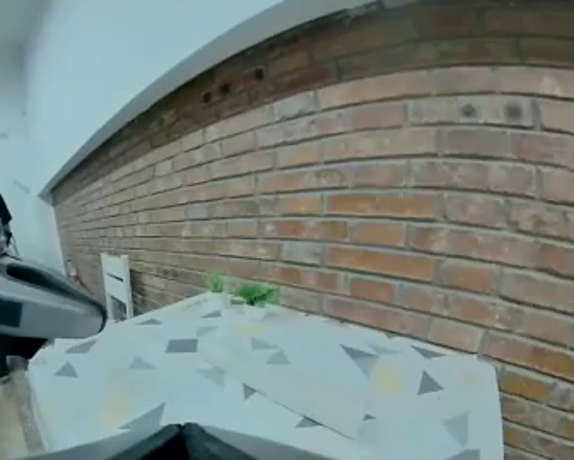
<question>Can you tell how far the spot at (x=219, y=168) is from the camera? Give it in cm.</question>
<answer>I'd estimate 79.2 cm.</answer>
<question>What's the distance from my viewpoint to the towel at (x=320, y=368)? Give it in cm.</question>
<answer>I'd say 42.7 cm.</answer>
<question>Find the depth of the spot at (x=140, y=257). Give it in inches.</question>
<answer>I'd estimate 42.5 in.</answer>
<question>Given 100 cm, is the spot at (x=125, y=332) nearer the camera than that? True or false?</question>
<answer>True</answer>
